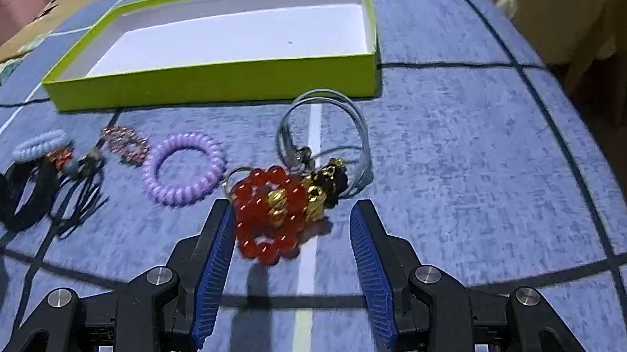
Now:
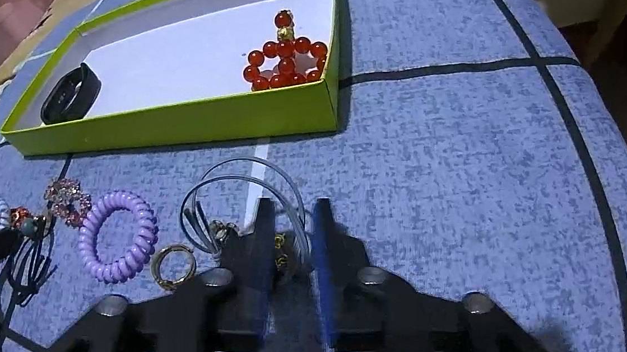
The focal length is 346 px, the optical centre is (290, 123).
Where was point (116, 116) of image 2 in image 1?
[193, 68]
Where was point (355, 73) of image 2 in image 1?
[384, 61]
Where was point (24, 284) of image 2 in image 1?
[67, 217]
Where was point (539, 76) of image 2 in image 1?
[517, 74]
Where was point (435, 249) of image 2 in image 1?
[455, 170]
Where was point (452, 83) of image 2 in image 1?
[455, 73]
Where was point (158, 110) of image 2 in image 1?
[237, 65]
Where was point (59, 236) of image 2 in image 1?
[113, 173]
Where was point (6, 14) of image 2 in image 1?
out of view
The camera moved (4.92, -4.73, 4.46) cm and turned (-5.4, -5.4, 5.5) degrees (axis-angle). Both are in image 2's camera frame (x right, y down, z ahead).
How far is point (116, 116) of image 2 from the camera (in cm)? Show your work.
Same point in image 1: (193, 68)
Lens distortion: too large to triangulate
Depth ≈ 17.4 cm
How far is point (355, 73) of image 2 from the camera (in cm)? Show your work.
Same point in image 1: (384, 61)
Lens distortion: small
Without the rotation = (384, 61) rotated by (5.4, 5.4, -5.5) degrees = (414, 13)
Parallax in y = 13 − 73 = -60 px
Pixels from centre = 13 − 123 = -110 px
Depth = (focal length × move down − pixels from centre × move ahead) ÷ parallax = (346 × (-4.73) − (-110) × 4.46) ÷ (-60) = (-1636.58 − (-490.6)) ÷ (-60) = -1145.98 ÷ (-60) = 19.1 cm
